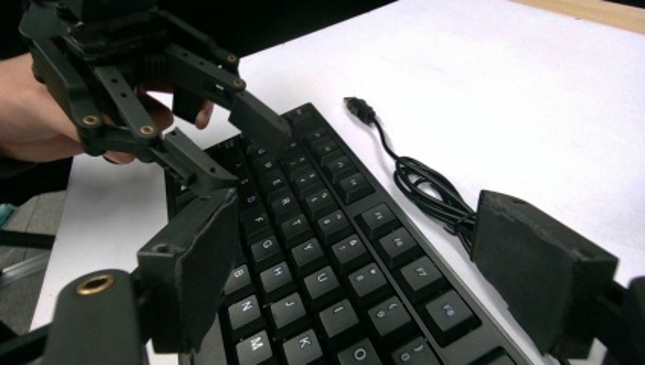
- How far from the camera would you say point (438, 148) is?
1) 23.3 centimeters 2) 5.0 centimeters 3) 10.8 centimeters
- 1
- How far away does point (528, 134) sit from the point where this was shot?
1) 22.5 centimeters 2) 46.4 centimeters
- 1
- Is point (426, 102) farther from the camera than point (352, 260)?
1) Yes 2) No
- 1
- Work out how far point (557, 95) is from the camera's viewpoint.
1) 16.9 centimeters 2) 24.8 centimeters
- 2
- What's the as-the-crow-flies distance from point (557, 95) to point (528, 134)?
1) 11.1 centimeters 2) 5.5 centimeters
- 2
- How far apart are point (426, 102) and point (479, 259) in real space, point to point?
1) 60.7 centimeters 2) 104.2 centimeters 3) 20.6 centimeters 4) 35.4 centimeters
- 3
- At what distance from the camera does point (587, 28) appear?
1) 15.1 centimeters 2) 30.4 centimeters
- 2
- Checking: how far is point (479, 259) from my camera right now?
1) 9.2 centimeters 2) 4.4 centimeters 3) 19.1 centimeters 4) 2.1 centimeters
- 1
